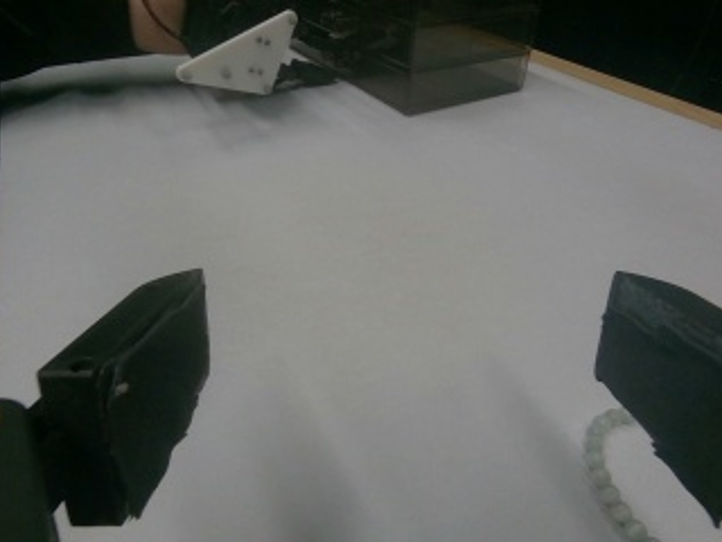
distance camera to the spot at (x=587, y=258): 10 inches.
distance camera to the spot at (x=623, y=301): 3 inches.
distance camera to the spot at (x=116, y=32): 15 inches.
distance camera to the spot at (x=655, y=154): 14 inches.
